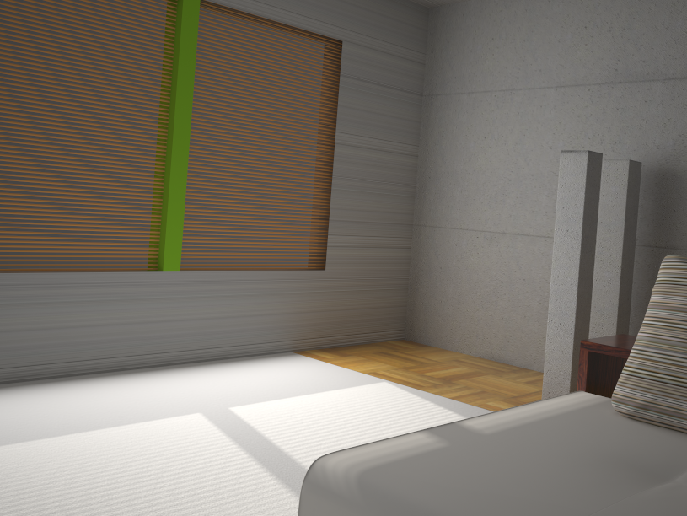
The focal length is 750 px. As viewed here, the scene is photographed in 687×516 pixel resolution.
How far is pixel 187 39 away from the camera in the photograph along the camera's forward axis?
5157mm

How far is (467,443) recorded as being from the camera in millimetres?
2302

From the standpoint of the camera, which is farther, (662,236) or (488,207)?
(488,207)

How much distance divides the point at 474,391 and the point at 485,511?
137 inches

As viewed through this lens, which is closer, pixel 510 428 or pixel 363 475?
pixel 363 475

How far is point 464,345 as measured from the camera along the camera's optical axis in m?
6.59

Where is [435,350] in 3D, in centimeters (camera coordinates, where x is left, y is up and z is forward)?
(-82, -82, 666)

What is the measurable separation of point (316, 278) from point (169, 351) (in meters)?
1.43

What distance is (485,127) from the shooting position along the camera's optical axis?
642 cm

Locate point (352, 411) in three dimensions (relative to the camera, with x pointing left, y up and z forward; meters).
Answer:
(-0.06, -0.91, 4.49)

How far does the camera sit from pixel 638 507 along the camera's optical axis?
188cm

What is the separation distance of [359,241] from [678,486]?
15.1 ft

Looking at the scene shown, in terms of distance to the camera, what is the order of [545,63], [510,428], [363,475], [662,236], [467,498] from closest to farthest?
[467,498], [363,475], [510,428], [662,236], [545,63]

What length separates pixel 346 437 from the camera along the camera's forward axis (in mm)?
3993

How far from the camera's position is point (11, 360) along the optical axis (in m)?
4.59

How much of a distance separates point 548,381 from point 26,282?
335 centimetres

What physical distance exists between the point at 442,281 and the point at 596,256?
1.73 meters

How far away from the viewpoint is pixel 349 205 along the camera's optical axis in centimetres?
641

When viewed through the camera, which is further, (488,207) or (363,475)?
(488,207)

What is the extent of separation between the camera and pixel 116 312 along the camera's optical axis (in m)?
5.02

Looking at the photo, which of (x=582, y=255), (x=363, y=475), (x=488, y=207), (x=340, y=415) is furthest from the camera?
(x=488, y=207)

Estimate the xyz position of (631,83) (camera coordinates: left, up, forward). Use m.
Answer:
(-2.17, 1.31, 5.46)

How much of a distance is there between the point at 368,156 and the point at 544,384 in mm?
2588
